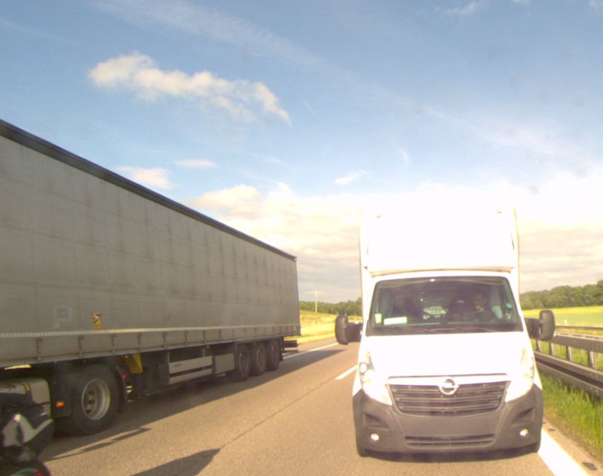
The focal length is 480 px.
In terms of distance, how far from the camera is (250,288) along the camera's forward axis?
13.9 meters

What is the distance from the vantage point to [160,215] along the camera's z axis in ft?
33.1

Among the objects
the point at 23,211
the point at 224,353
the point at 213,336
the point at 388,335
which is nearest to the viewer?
the point at 388,335

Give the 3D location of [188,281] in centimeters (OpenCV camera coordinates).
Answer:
(-212, 93, 1061)

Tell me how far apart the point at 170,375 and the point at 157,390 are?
348 millimetres

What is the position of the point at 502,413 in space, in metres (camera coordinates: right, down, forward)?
(1.91, 1.65, 4.10)

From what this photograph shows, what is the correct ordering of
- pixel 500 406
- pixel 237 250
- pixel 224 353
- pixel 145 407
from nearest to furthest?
pixel 500 406 < pixel 145 407 < pixel 224 353 < pixel 237 250

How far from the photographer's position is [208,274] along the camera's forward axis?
11.6 meters

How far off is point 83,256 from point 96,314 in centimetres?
85

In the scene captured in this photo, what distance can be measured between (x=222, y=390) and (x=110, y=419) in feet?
15.6

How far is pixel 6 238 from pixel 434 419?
17.6 ft

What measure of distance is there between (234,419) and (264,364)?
6.15 metres

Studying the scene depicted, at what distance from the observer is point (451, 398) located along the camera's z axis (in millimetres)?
4245

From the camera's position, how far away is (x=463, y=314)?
6171 mm

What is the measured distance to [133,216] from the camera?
915 cm

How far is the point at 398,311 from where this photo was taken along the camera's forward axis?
6.10 m

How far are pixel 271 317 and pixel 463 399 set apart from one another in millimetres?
11244

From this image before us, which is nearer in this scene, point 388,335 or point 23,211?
point 388,335

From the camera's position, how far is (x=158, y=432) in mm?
7917

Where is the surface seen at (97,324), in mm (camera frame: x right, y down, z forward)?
(-2821, 1311, 7859)

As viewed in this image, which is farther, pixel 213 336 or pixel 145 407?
pixel 213 336

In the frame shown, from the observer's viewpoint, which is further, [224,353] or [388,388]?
[224,353]

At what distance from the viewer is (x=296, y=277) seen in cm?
1863
